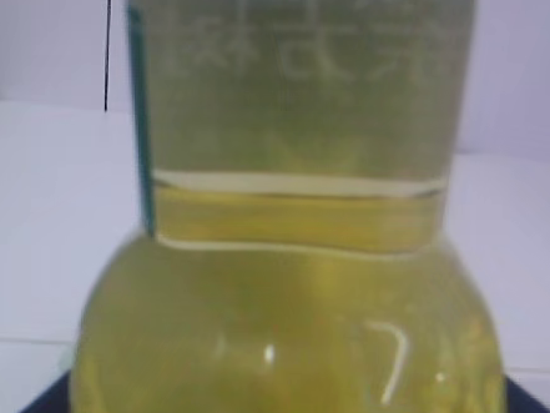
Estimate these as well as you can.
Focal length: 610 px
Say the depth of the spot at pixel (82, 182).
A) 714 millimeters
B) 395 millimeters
A)
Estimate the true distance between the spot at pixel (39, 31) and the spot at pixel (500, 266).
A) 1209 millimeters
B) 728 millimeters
B)
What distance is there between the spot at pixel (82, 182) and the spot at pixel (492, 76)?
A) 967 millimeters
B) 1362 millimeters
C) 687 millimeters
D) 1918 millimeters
C)
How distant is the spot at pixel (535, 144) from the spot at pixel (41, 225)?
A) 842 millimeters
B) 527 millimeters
A)
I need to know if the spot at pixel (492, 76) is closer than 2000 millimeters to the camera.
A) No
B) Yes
B)
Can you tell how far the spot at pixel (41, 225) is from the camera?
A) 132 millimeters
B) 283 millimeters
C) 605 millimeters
C)
